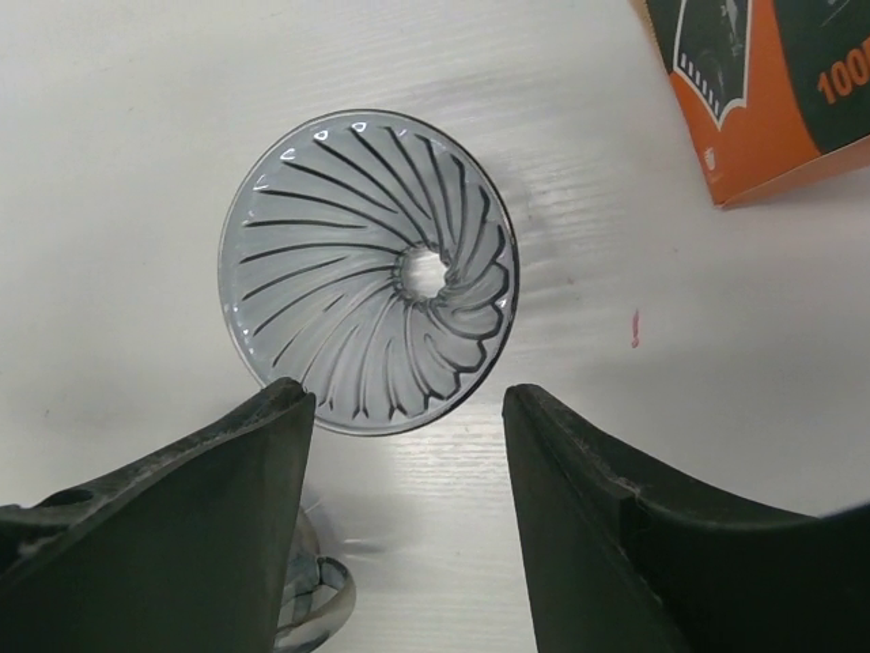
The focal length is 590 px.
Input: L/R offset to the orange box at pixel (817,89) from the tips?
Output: Right by 3.8 inches
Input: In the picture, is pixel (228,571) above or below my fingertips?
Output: Below
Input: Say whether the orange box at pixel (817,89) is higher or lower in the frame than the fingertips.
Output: Higher
